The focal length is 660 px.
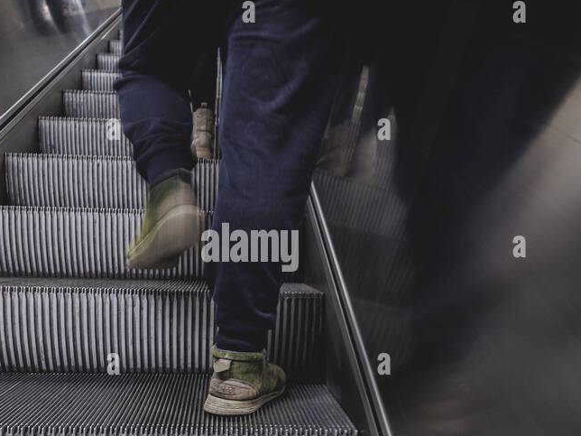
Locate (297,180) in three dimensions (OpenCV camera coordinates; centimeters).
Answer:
(1, -6, 120)

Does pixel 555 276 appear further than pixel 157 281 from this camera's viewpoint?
No

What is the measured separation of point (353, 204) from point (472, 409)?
0.69 metres

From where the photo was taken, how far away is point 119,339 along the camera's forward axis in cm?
134

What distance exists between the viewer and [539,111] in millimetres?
779

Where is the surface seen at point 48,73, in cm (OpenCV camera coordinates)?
(-103, -61, 284)

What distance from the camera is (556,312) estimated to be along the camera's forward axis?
0.66 meters

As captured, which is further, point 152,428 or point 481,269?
point 152,428

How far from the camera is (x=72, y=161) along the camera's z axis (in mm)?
2071

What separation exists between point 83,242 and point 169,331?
47 cm

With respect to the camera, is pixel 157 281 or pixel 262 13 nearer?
pixel 262 13

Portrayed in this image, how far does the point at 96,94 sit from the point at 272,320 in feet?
6.65

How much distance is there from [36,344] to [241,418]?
502mm

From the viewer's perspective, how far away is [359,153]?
146 cm

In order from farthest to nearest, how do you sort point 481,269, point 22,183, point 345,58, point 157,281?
point 22,183
point 157,281
point 345,58
point 481,269

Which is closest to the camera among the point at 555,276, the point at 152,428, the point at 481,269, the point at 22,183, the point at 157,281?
the point at 555,276

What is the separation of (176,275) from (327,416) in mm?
691

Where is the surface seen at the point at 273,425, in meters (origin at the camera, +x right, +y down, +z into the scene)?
(-0.03, 0.34, 1.07)

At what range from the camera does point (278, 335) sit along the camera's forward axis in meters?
1.38

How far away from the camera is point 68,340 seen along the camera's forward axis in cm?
133

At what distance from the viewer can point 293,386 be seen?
1321 millimetres

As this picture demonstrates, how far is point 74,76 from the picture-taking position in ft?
10.2

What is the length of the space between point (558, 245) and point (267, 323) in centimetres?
60
